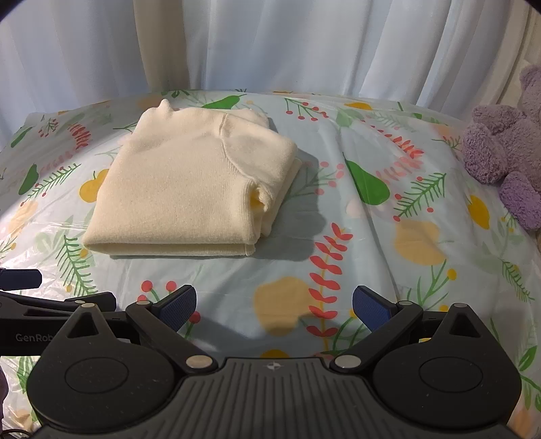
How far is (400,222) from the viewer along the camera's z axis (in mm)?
284

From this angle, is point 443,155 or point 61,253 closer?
point 61,253

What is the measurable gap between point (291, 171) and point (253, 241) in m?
0.12

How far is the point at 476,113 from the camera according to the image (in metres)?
0.35

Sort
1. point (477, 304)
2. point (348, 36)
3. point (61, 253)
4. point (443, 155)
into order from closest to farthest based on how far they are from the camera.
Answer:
1. point (477, 304)
2. point (61, 253)
3. point (443, 155)
4. point (348, 36)

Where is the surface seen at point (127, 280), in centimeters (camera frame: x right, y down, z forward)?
(-14.9, 5.3, 22.4)

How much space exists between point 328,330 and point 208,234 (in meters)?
0.14

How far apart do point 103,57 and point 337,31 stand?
516 mm

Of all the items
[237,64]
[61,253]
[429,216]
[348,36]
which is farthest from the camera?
[237,64]

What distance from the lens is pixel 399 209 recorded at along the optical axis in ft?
0.98

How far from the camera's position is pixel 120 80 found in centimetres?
43.6

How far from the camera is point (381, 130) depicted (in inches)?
15.96

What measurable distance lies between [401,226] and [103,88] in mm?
680

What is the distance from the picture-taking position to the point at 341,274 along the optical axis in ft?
0.81

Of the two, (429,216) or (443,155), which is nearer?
(429,216)

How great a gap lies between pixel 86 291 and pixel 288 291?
0.716 feet

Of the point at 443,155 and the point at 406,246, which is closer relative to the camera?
the point at 406,246

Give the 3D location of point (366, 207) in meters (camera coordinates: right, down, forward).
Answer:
(0.114, -0.027, 0.299)

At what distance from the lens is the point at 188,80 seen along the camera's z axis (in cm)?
47.6

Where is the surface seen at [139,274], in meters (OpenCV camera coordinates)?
(-0.137, 0.046, 0.230)

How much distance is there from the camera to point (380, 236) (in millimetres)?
273

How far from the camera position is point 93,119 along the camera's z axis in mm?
400

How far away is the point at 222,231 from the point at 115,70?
1.728 feet
